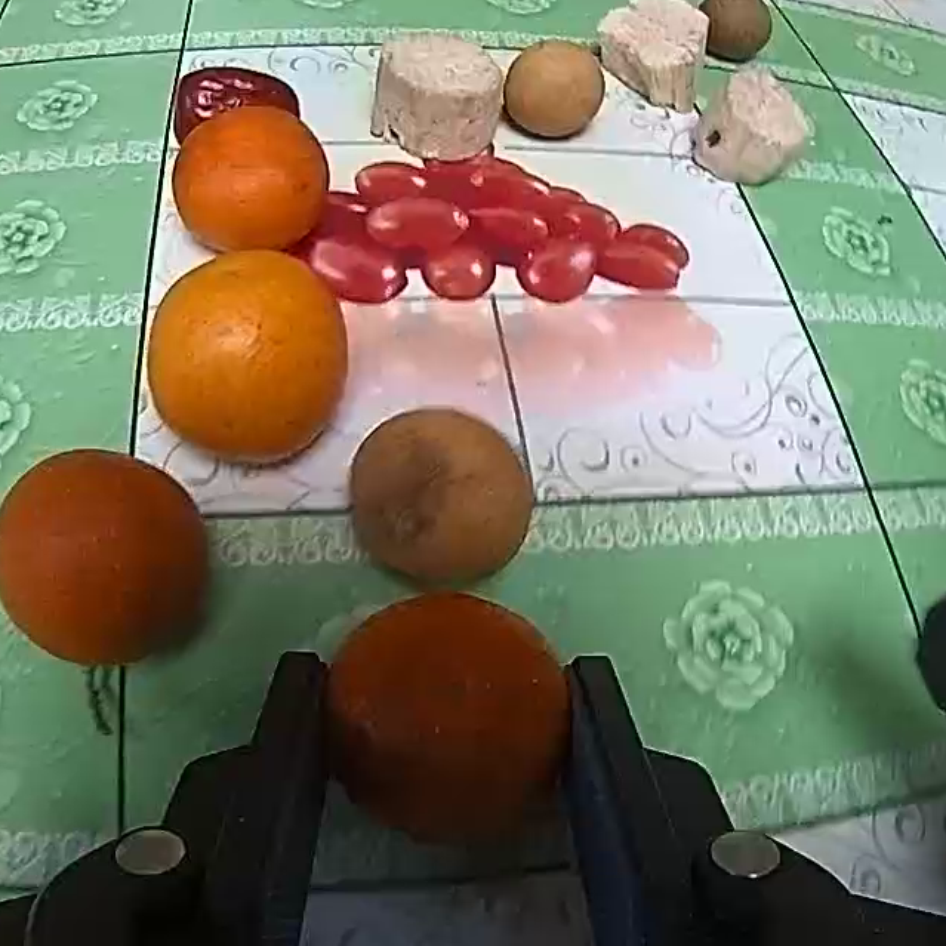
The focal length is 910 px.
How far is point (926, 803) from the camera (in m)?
0.129
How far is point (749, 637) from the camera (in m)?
0.144
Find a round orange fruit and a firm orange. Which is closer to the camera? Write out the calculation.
Round orange fruit: pixel (249, 332), depth: about 13.2 cm
Firm orange: pixel (249, 179), depth: about 16.2 cm
Depths: 13.2 < 16.2
Closer to the camera: round orange fruit
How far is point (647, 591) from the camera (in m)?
0.147
